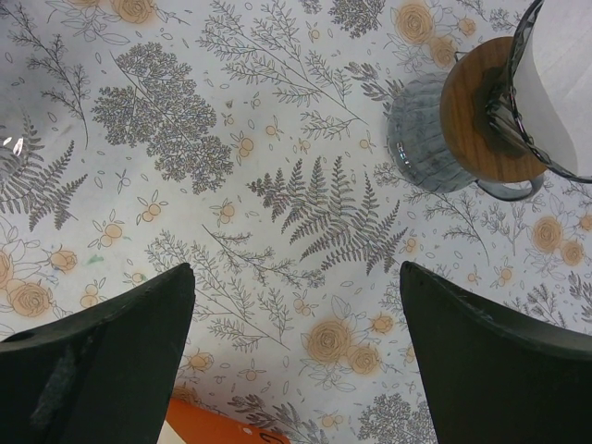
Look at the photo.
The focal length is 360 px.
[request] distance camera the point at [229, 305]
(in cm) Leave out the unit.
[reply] 32.0
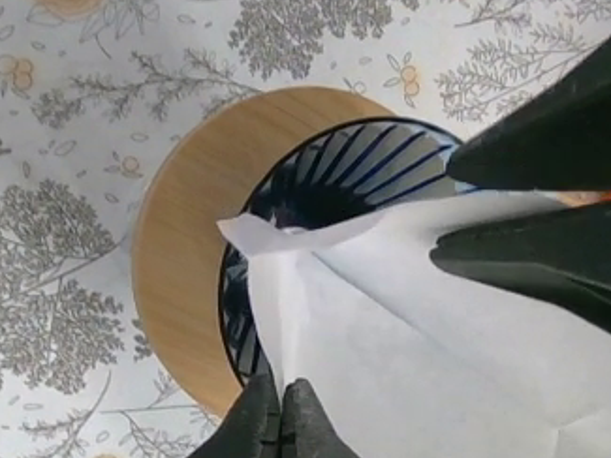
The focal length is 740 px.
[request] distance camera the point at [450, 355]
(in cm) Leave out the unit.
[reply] 19.0
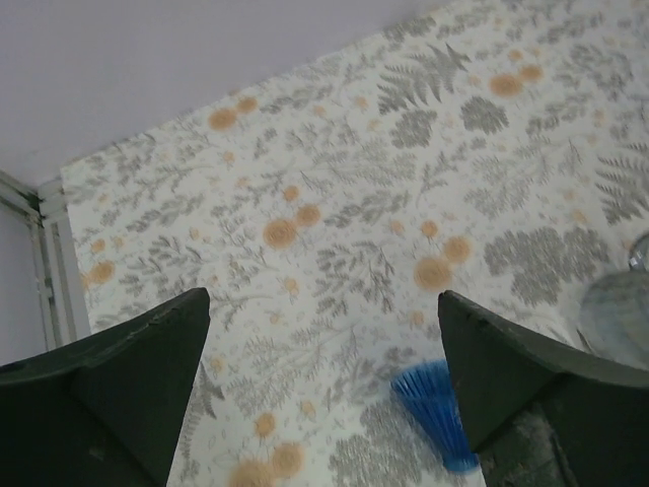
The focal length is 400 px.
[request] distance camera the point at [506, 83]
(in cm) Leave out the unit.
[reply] 52.6
